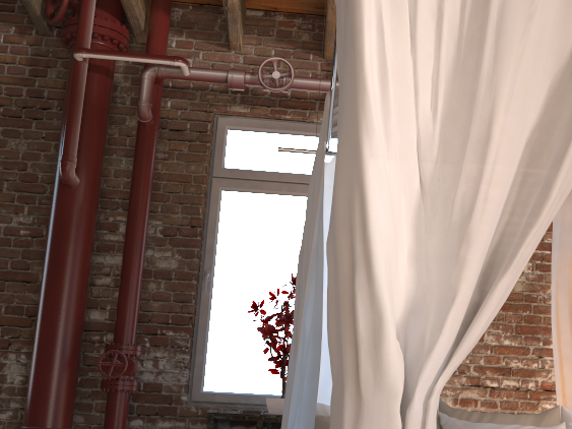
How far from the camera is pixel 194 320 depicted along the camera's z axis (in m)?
5.51

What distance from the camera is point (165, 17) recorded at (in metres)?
5.60

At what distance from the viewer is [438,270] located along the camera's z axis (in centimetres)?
197

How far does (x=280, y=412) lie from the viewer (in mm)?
5059

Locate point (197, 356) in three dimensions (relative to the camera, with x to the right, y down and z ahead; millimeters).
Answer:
(-519, 851, 5457)

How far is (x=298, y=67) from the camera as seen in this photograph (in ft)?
18.9

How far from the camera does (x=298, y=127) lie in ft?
18.9

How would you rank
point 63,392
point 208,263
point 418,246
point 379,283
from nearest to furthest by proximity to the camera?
point 379,283 < point 418,246 < point 63,392 < point 208,263

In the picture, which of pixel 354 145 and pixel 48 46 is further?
pixel 48 46

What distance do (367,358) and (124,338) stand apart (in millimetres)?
3477

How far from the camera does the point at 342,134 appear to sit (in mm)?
2052

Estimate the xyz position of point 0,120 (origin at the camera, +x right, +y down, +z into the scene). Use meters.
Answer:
(-1.70, -0.56, 5.72)

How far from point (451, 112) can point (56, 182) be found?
12.1 feet

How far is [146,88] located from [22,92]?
0.90 meters

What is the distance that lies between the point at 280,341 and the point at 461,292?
11.0 feet

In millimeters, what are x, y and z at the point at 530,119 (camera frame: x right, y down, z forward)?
(565, -222, 2036)

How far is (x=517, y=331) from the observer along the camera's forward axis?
17.6 ft

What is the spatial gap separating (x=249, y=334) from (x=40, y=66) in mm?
2092

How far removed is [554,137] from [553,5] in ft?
1.03

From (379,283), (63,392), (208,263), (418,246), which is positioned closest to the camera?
(379,283)

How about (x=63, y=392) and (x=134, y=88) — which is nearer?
(x=63, y=392)

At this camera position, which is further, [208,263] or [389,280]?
[208,263]

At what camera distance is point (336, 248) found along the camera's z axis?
2.02m
